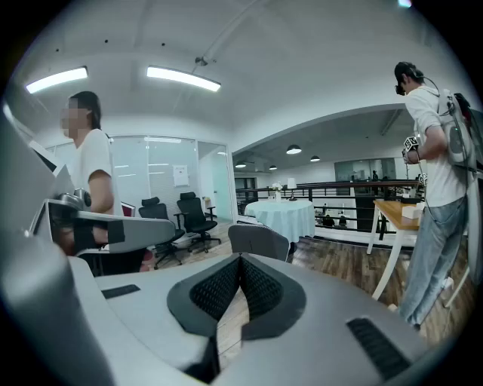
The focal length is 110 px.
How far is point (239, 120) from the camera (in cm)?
288.6
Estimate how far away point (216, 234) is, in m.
2.627
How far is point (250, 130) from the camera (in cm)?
264.4
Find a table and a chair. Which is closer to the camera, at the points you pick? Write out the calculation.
Table: pixel (284, 214), depth ≈ 122.5 cm
Chair: pixel (258, 240), depth ≈ 67.7 cm
Compare the depths: 67.7 < 122.5
Closer: chair
